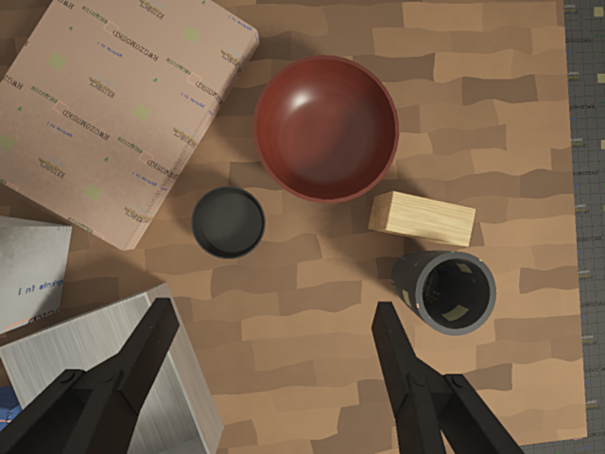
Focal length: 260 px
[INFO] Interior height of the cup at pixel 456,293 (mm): 54
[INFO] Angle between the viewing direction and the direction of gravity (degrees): 4
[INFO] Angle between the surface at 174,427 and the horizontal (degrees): 0
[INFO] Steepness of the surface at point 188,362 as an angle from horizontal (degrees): 90
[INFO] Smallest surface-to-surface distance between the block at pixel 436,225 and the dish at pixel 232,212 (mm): 90
